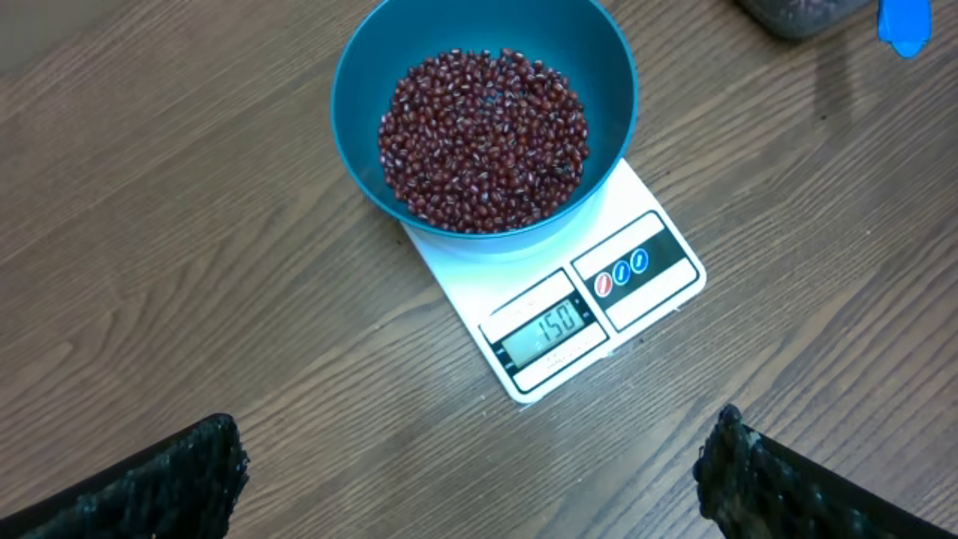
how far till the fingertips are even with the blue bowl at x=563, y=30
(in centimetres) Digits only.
26.2

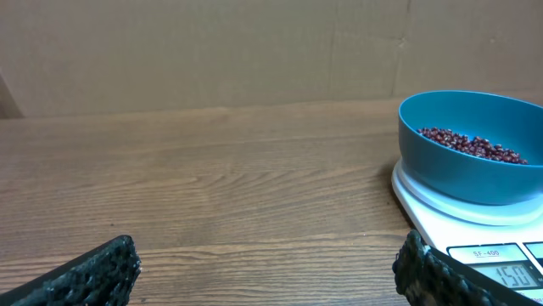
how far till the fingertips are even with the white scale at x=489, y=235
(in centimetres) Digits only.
13.3

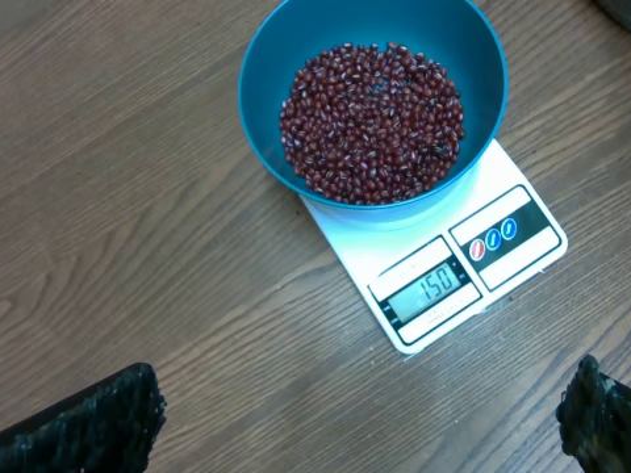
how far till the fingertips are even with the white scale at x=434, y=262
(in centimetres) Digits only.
20.8

